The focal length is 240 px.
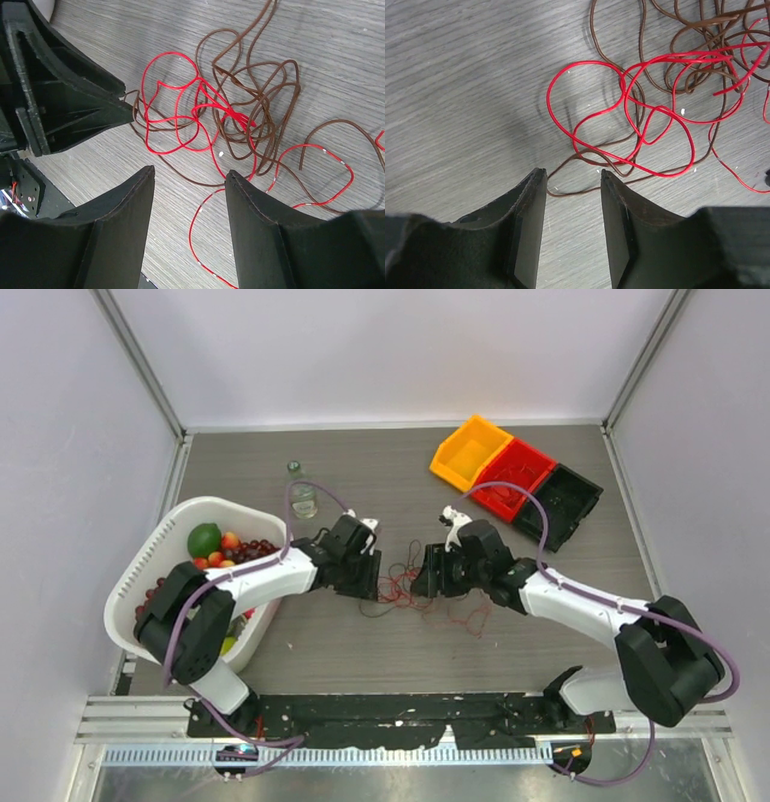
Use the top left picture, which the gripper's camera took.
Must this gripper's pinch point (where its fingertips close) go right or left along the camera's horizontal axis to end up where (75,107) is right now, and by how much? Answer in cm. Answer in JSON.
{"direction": "left", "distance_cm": 8.3}

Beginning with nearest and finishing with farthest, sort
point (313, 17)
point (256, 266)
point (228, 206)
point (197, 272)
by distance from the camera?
point (256, 266), point (228, 206), point (313, 17), point (197, 272)

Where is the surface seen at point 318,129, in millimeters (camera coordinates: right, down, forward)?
(90, -10, 168)

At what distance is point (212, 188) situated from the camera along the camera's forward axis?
0.220m

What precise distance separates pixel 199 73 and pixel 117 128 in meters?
0.122

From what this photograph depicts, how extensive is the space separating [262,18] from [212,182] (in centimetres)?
14.1

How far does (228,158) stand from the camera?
20.7 cm

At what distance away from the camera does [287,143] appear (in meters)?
0.181

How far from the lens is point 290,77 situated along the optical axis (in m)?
0.173

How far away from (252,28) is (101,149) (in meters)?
0.218

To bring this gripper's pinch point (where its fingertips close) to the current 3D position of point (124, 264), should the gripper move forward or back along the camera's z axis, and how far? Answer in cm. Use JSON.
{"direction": "back", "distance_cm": 6.4}

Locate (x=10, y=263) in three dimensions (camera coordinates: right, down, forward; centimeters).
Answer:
(-2.9, 1.9, 3.7)

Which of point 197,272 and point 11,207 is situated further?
point 11,207

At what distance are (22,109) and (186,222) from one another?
0.569 feet

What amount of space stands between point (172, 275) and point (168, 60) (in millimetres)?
229

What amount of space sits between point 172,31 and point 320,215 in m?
0.200

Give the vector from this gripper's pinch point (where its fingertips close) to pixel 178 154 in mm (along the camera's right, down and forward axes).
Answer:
(-12, -8, 85)

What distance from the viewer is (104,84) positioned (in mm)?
213

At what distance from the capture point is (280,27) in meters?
0.171

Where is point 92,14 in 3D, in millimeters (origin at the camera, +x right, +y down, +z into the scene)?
(-115, -148, 267)

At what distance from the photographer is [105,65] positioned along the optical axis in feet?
0.883

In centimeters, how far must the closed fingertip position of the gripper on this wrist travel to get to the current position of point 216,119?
7.4

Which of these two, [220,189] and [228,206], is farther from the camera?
[220,189]

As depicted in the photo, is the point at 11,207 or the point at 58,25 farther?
the point at 11,207

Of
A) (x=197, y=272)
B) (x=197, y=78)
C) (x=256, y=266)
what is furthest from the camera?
(x=197, y=272)

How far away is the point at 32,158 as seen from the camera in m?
0.388

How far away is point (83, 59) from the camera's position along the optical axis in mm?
188
